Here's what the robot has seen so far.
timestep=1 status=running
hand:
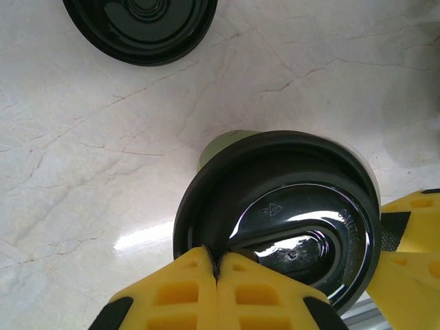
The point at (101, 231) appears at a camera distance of 9 inches.
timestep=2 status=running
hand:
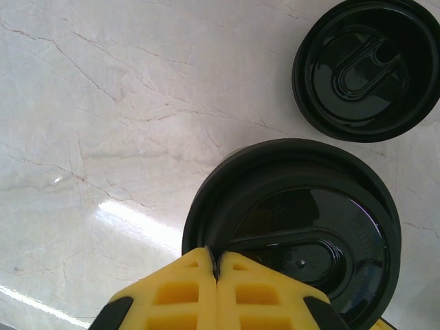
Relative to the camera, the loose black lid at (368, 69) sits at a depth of 7 inches.
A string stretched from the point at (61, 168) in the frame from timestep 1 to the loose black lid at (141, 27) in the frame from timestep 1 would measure 5 inches.
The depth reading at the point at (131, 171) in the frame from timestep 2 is 8 inches.
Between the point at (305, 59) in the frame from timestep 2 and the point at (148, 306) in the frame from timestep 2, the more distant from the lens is the point at (305, 59) in the frame from timestep 2.
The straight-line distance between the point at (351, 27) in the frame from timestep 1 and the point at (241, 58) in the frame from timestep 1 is 4 inches.
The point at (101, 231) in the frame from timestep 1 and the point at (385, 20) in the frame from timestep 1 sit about 11 inches from each other.
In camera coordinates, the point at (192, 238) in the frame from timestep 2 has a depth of 4 inches.
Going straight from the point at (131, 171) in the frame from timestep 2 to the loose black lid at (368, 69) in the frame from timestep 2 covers 7 inches.
